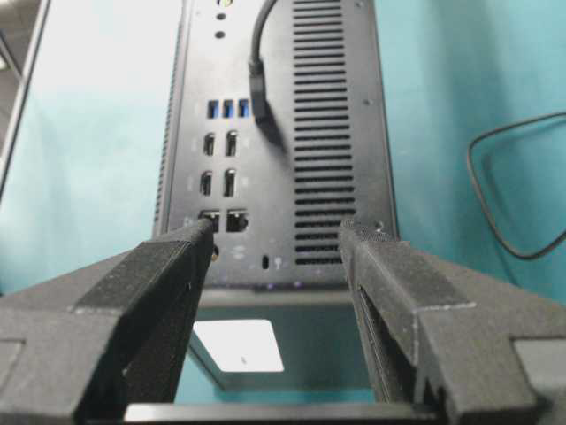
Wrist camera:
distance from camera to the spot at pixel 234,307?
27.7cm
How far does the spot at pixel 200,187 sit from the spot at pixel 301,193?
5.2cm
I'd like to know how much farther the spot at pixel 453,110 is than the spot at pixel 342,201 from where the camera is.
25.8cm
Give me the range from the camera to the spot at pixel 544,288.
45.7cm
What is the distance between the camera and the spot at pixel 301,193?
29.2cm
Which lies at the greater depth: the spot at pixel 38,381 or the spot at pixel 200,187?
The spot at pixel 200,187
